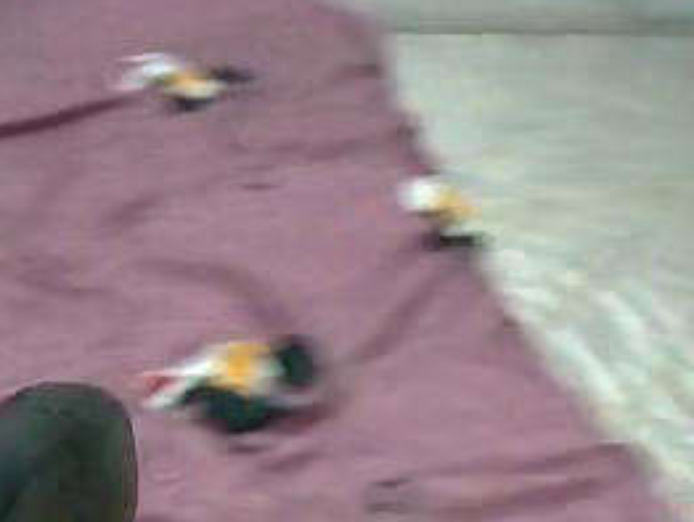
Q1. What is the true 3D distance from the spot at pixel 639,292 to the spot at pixel 96,215? Roughly is fine. Tell me briefly.
A1. Approximately 0.43 m.

Q2. How far from the camera would you say the spot at pixel 245,335 is? Roughly is fine. Answer in a sentence.
A2. That's 0.72 m.

Q3. How far into the scene is the spot at pixel 96,215, counting from the camera? Roughly is fine. Tell me briefly.
A3. Roughly 0.85 m from the viewpoint.

